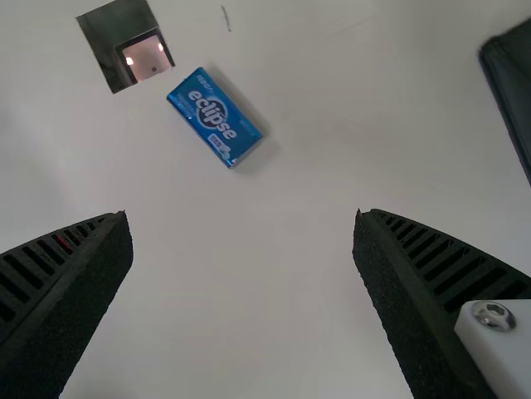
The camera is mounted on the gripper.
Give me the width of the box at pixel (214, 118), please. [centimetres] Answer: Maybe 3.6 centimetres.
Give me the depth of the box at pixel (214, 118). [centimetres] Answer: Around 25.5 centimetres.
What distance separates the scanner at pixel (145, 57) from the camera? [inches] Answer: It's about 10.5 inches away.
